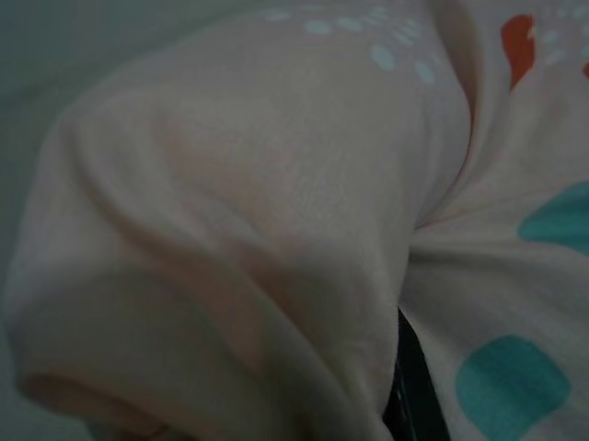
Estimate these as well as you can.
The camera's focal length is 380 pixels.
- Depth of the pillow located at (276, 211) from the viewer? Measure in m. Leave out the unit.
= 0.063
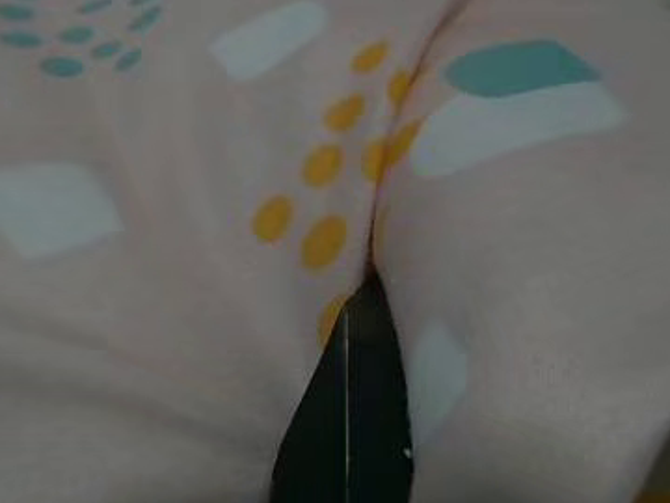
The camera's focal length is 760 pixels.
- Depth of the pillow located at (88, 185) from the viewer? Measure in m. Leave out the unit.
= 0.119
